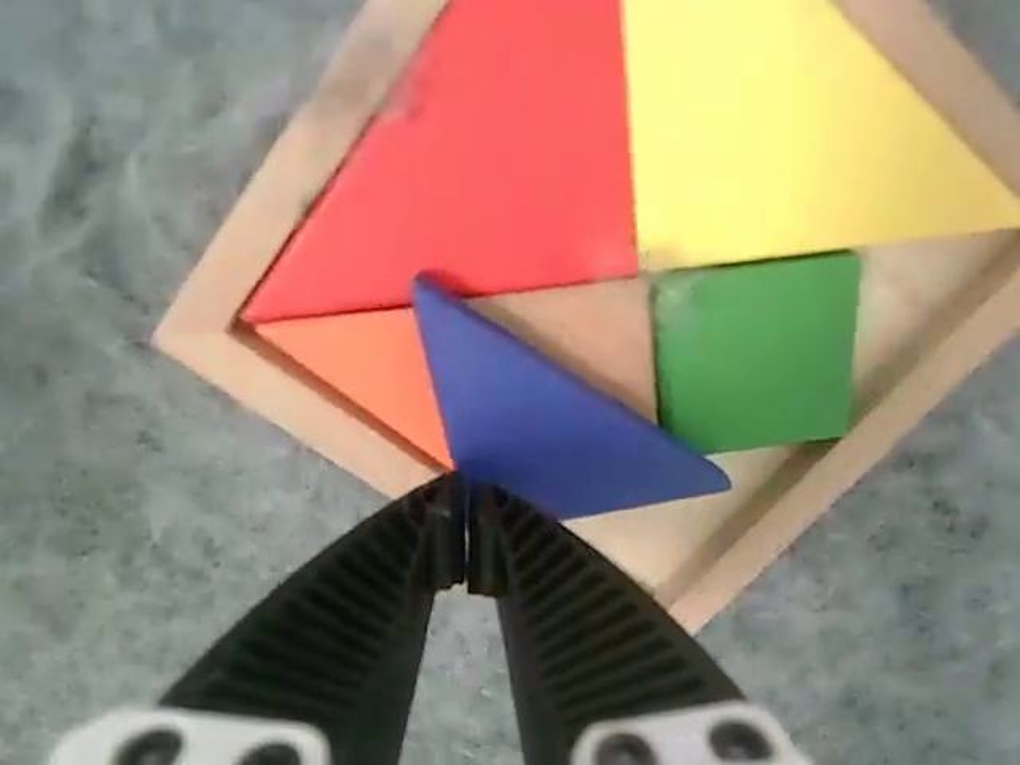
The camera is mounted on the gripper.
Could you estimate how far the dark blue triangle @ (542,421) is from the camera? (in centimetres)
12.9 cm.

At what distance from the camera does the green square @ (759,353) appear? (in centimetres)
The depth is 13.1 cm.

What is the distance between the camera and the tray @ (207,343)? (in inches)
It's about 5.0 in away.

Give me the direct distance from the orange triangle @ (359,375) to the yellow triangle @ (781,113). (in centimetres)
8.5 cm or so.

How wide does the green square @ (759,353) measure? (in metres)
0.036 m, roughly.

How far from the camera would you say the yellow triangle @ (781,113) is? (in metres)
Around 0.119 m.

